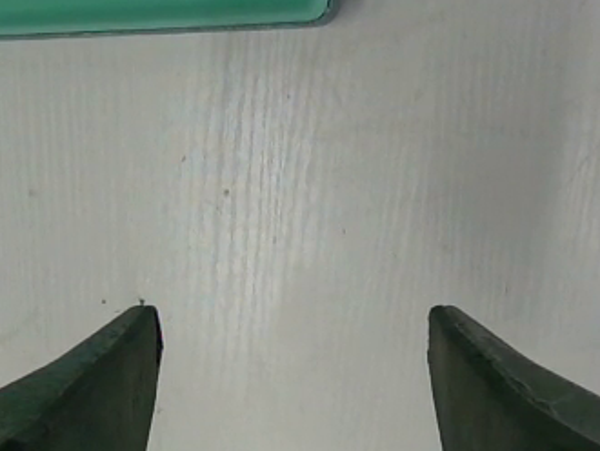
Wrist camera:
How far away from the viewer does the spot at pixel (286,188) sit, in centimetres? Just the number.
25.7
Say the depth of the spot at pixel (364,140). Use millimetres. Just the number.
246
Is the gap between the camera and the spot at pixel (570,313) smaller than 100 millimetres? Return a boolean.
false
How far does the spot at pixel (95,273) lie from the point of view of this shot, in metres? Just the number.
0.289
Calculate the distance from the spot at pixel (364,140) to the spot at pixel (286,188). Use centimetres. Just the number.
3.3
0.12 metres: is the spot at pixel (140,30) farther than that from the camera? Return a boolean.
true
